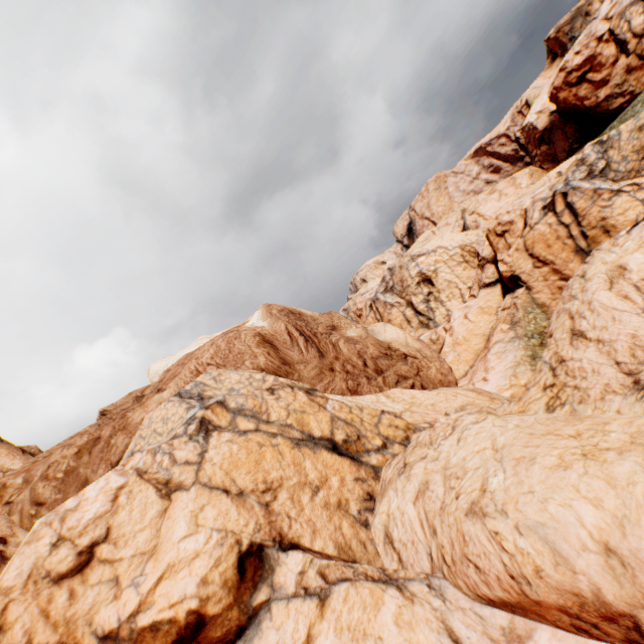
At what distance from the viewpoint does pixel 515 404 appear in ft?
24.1

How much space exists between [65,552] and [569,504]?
8.25 metres

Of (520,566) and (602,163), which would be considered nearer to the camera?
(520,566)

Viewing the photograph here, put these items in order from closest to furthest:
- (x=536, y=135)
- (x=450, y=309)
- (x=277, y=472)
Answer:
(x=277, y=472) < (x=450, y=309) < (x=536, y=135)

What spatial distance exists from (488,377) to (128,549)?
66.6 feet

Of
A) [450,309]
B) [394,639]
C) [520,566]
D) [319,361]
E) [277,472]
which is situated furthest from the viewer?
[450,309]

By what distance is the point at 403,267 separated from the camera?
42.9 m

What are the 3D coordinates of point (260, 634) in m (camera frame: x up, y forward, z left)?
(-5.13, 5.29, 1.02)

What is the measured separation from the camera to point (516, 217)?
2358 cm

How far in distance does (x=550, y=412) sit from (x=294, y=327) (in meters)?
12.1

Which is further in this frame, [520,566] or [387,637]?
[387,637]

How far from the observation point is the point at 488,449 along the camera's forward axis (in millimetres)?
6113

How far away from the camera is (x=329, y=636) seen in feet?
16.3

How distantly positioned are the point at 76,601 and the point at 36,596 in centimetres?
61

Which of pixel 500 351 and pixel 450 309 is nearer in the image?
pixel 500 351

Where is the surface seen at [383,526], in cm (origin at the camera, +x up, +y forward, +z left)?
(-454, 713, -137)

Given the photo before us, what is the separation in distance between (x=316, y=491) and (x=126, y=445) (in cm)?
922

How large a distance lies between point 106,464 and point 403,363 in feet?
50.2

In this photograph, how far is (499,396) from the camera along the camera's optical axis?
16.9 metres

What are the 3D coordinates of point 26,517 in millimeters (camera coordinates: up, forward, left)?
(-7251, 11930, 10942)

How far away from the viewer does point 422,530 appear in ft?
20.6

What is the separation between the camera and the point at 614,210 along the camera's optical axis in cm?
1705

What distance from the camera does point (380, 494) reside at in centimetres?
808
